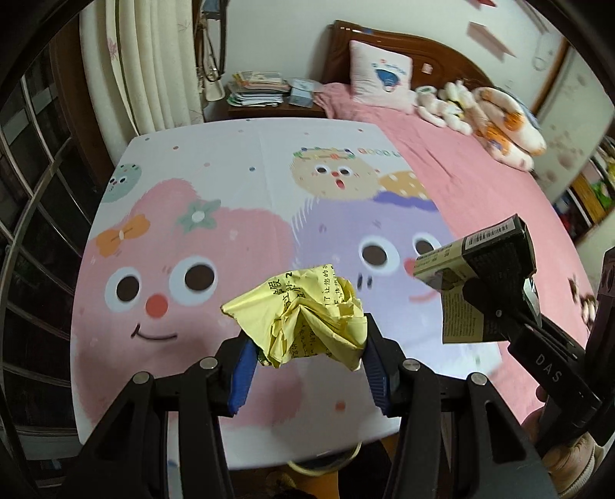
<question>What margin of depth does the spot at (x=459, y=151) have over the crumpled yellow paper ball located at (x=307, y=314)?
A: 81.8 cm
B: 162.7 cm
C: 323.5 cm</question>
<answer>A</answer>
<question>depth of the cartoon-print sheet located at (x=215, y=184)
A: 20.8 cm
B: 36.4 cm</question>
<answer>B</answer>
<question>From the camera's point of view, is the spot at (x=364, y=298) or the spot at (x=328, y=192) farther away?
A: the spot at (x=328, y=192)
B: the spot at (x=364, y=298)</question>
<answer>A</answer>
<question>Next, the distance between the spot at (x=215, y=178) and the crumpled yellow paper ball located at (x=307, y=314).
A: 35.6 cm
B: 18.7 cm</question>
<answer>A</answer>
<question>What depth would a depth sensor at the camera report for the spot at (x=361, y=252)?
A: 66.0 cm
B: 33.4 cm</question>
<answer>B</answer>
